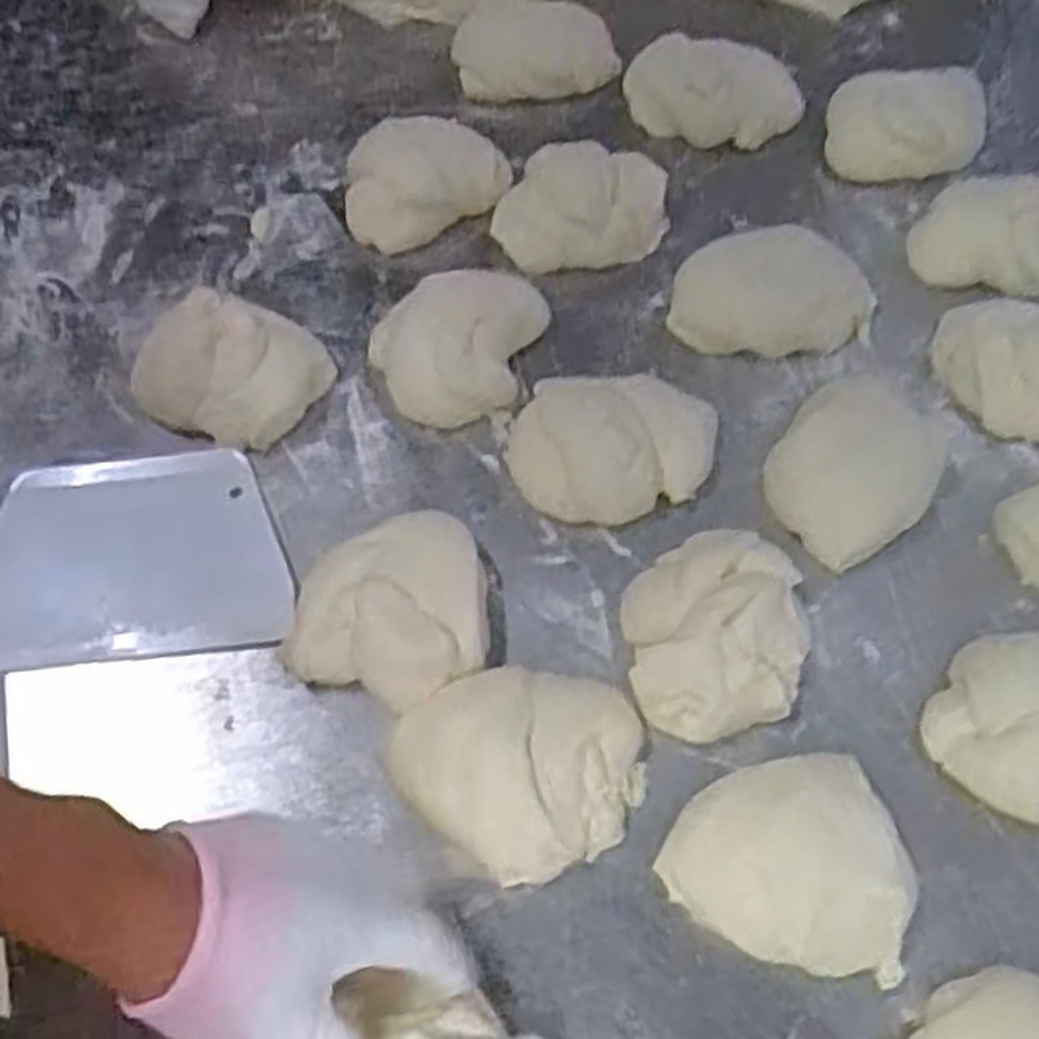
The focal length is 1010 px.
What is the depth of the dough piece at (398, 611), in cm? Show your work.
Opposite edges: (282, 643), (490, 643)
Physical span ≈ 11.2 cm
Span in the image = 490 − 282 = 208 px
Depth = focal length × physical span / span in the image = 1010 × 11.2 / 208 = 54.4 cm
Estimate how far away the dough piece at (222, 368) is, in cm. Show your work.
Opposite edges: (149, 331), (318, 401)
Physical span ≈ 11.2 cm
Span in the image = √((318 − 149)² + (401 − 331)²) = 183 px
Depth = focal length × physical span / span in the image = 1010 × 11.2 / 183 = 61.8 cm
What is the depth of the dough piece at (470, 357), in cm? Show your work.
Opposite edges: (371, 332), (544, 332)
Physical span ≈ 10.7 cm
Span in the image = 544 − 371 = 173 px
Depth = focal length × physical span / span in the image = 1010 × 10.7 / 173 = 62.5 cm
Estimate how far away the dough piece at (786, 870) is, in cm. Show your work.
Opposite edges: (653, 870), (916, 870)
Physical span ≈ 12.7 cm
Span in the image = 916 − 653 = 263 px
Depth = focal length × physical span / span in the image = 1010 × 12.7 / 263 = 48.8 cm
